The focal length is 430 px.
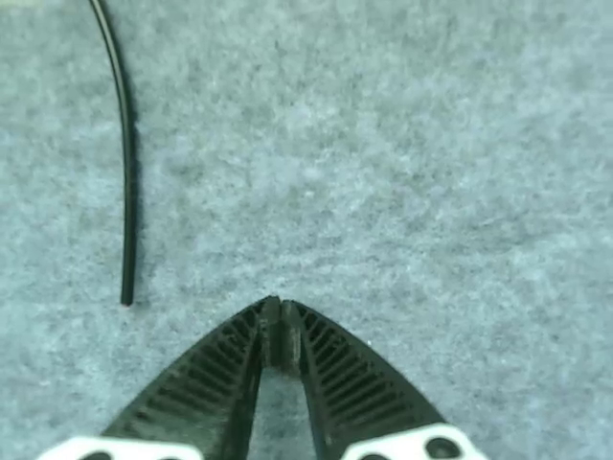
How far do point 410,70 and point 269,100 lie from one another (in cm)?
4.0

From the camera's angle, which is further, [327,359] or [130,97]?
[130,97]

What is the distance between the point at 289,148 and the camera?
0.12 m

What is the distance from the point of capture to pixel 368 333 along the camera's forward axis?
0.12m

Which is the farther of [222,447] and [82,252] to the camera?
[82,252]

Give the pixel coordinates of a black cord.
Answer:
(129, 192)

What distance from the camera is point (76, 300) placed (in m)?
0.13

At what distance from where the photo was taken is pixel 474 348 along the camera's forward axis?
0.12 metres

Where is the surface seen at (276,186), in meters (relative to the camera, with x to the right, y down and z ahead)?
(-0.012, -0.013, 0.122)

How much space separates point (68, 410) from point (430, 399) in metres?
0.10

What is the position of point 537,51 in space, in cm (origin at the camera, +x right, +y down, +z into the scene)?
(6.0, -4.9, 11.8)

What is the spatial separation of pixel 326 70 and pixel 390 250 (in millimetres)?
54

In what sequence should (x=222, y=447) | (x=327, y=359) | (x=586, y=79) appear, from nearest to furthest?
(x=222, y=447) → (x=327, y=359) → (x=586, y=79)

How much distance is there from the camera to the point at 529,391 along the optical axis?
11.9cm

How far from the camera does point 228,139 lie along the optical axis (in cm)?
12.3

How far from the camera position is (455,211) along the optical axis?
12.0 cm

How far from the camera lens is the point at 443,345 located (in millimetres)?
120

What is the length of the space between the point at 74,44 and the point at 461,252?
126mm
